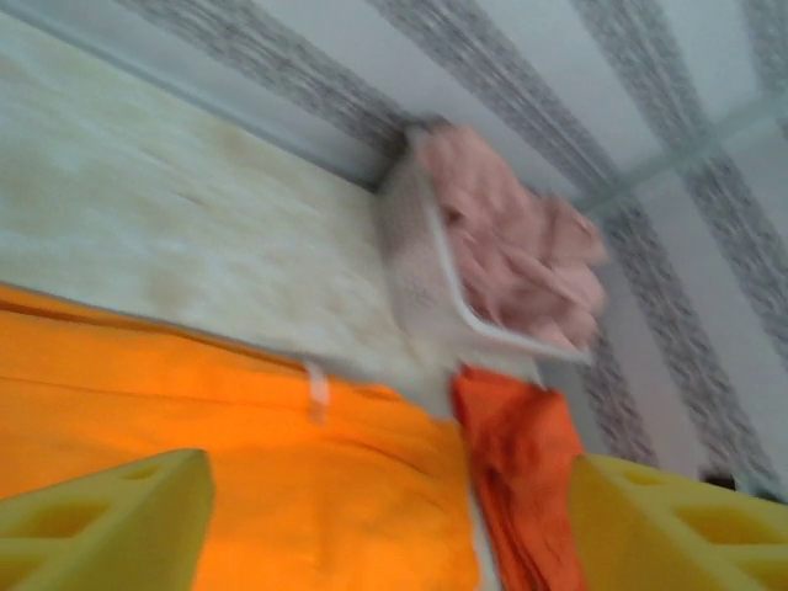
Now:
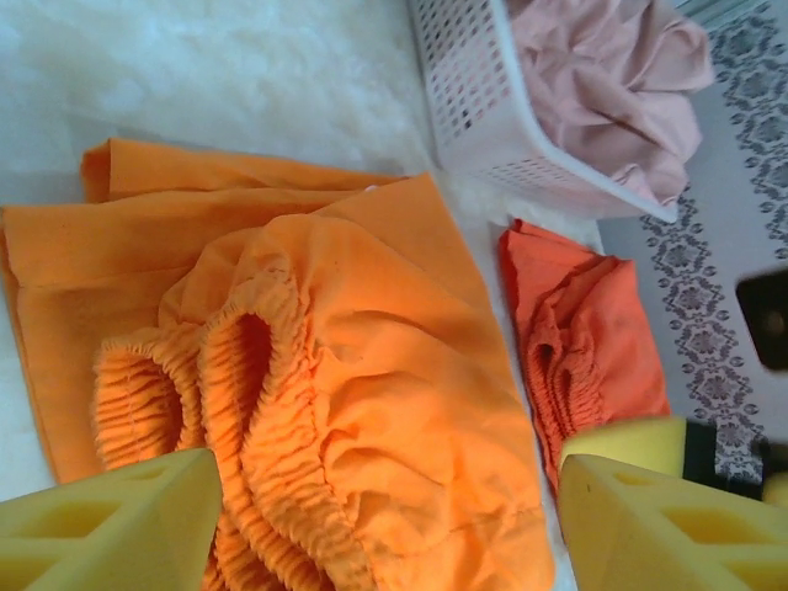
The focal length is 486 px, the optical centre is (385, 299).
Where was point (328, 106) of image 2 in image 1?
[322, 295]
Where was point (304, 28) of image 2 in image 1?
[306, 242]
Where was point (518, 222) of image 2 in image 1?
[466, 368]
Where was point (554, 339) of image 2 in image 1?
[499, 461]
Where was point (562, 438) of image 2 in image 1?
[510, 550]
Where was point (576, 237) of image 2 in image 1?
[516, 370]
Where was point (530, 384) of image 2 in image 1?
[481, 500]
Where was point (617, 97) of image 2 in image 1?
[536, 269]
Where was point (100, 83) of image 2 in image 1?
[183, 302]
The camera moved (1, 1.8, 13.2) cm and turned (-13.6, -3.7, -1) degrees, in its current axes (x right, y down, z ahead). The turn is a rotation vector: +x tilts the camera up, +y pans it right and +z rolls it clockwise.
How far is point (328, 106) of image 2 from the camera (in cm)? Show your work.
In image 1: (322, 295)
Lens distortion: small
With the camera's turn undone = (322, 295) rotated by (13.6, 3.7, 1) degrees = (353, 177)
Disparity in y = 177 − 106 = 71 px
Pixels from centre = 177 − 299 = -122 px
Depth = (focal length × move down − pixels from centre × move ahead) / disparity = (486 × 1.8 − (-122) × 13.2) / 71 = (874.8 − (-1610.4)) / 71 = 2485.2 / 71 = 35.0 cm
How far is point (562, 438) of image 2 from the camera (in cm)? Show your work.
In image 1: (510, 550)
Lens distortion: small
With the camera's turn undone = (510, 550) rotated by (13.6, 3.7, 1) degrees = (529, 423)
Disparity in x = 529 − 562 = -33 px
Pixels from centre = 529 − 385 = 144 px
Depth = (focal length × move right − pixels from centre × move ahead) / disparity = (486 × 1 − 144 × 13.2) / (-33) = (486 − 1900.8) / (-33) = -1414.8 / (-33) = 42.9 cm
